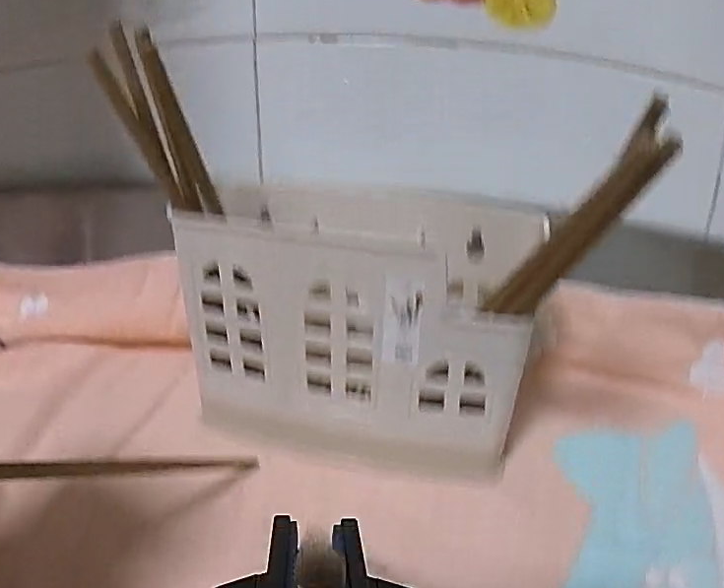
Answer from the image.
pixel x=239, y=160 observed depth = 43.5 centimeters
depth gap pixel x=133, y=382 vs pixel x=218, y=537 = 11.2 centimeters
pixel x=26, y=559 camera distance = 26.0 centimeters
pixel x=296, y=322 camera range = 30.9 centimeters
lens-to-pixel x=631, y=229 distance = 39.3 centimeters
